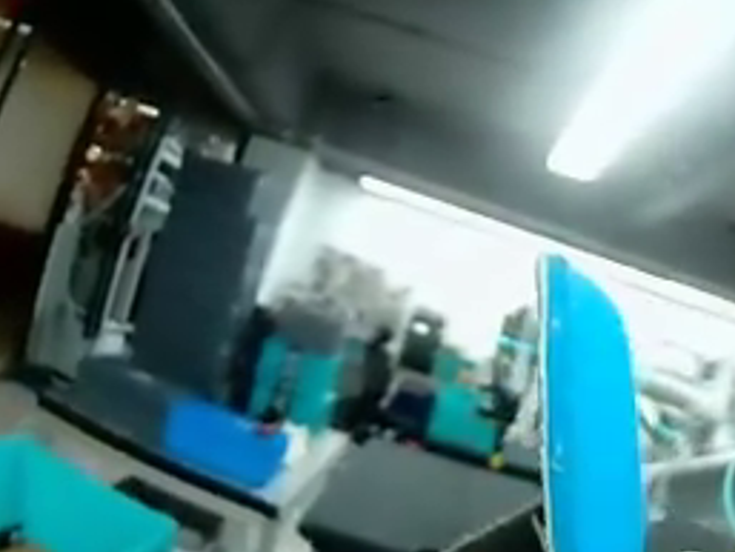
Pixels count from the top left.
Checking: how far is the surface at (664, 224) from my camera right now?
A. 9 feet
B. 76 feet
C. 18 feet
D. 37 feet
C. 18 feet
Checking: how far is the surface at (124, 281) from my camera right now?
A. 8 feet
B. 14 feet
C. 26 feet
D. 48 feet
B. 14 feet
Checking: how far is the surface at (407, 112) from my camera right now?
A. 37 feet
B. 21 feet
B. 21 feet
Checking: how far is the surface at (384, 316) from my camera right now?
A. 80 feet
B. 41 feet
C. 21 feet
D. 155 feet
C. 21 feet
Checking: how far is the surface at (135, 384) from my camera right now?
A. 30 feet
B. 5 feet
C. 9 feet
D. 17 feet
B. 5 feet
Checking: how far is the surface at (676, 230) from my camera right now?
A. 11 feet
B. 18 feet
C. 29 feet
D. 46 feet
B. 18 feet
